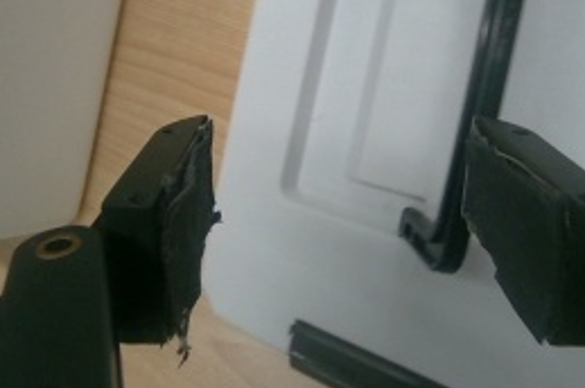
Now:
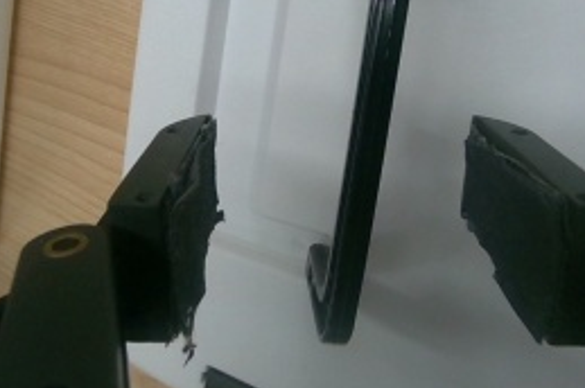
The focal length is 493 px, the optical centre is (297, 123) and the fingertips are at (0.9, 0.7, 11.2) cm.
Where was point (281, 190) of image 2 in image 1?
[379, 161]
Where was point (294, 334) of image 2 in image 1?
[383, 288]
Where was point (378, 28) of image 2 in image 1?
[496, 16]
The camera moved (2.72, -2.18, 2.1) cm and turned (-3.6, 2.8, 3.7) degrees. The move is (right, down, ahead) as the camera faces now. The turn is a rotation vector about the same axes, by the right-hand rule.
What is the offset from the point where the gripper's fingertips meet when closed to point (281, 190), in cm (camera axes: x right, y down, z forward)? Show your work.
In image 1: (379, 161)
Lens distortion: small
Without the rotation = (379, 161) rotated by (3.6, -2.8, -3.7) degrees = (356, 125)
Parallax in x = 356 - 281 = 75 px
Pixels from centre = 356 - 297 = 59 px
Depth = (focal length * move right - pixels from centre * move ahead) / parallax = (493 * 2.72 - 59 * 2.1) / 75 = (1340.96 - 123.9) / 75 = 1217.06 / 75 = 16.2 cm
Right of the camera = (x - centre x) * depth / focal length = (281 - 297) * 16.2 / 493 = -0.5 cm
Down from the camera = (y - centre y) * depth / focal length = (190 - 123) * 16.2 / 493 = 2.2 cm
From the fingertips = (right, down, depth) - fingertips = (-0.5, 2.2, 16.2) - (0.9, 0.7, 11.2) = (-1.4, 1.5, 5.0) cm
Between the fingers? no
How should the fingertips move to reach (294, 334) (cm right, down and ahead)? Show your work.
In image 1: (383, 288)
Lens distortion: small
Without the rotation = (383, 288) rotated by (3.6, -2.8, -3.7) degrees = (366, 248)
Parallax in y = 248 - 334 = -86 px
Pixels from centre = 248 - 123 = 125 px
Depth = (focal length * move down - pixels from centre * move ahead) / parallax = (493 * (-2.18) - 125 * 2.1) / (-86) = (-1074.74 - 262.5) / (-86) = -1337.24 / (-86) = 15.5 cm
Right of the camera = (x - centre x) * depth / focal length = (294 - 297) * 15.5 / 493 = -0.1 cm
Down from the camera = (y - centre y) * depth / focal length = (334 - 123) * 15.5 / 493 = 6.6 cm
From the fingertips = (right, down, depth) - fingertips = (-0.1, 6.6, 15.5) - (0.9, 0.7, 11.2) = (-1.0, 5.9, 4.3) cm
Between the fingers? no
